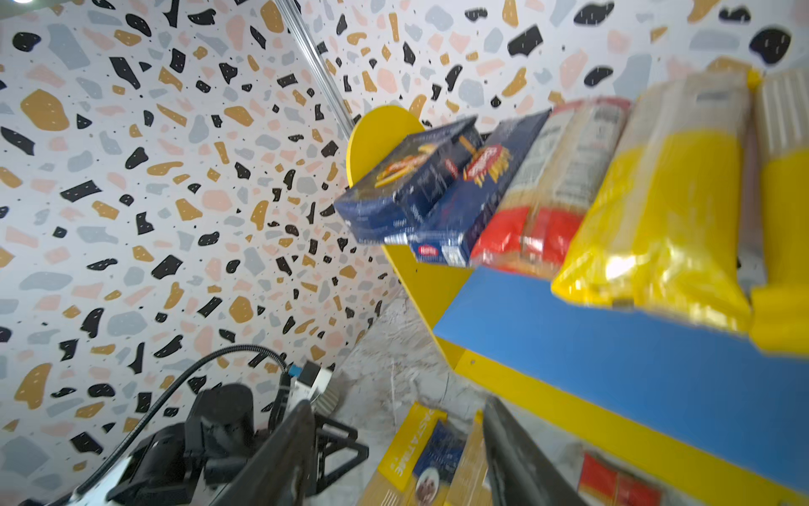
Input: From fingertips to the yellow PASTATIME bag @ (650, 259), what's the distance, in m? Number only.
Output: 0.155
